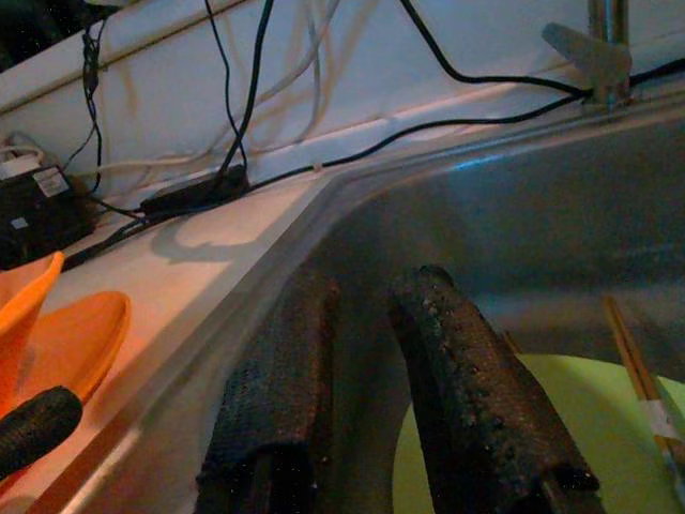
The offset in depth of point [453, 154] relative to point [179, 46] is -10.0 cm.
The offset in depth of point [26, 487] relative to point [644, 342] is -16.8 cm.
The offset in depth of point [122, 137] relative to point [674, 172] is 25.3 cm.
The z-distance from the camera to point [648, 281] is 36.7 cm.
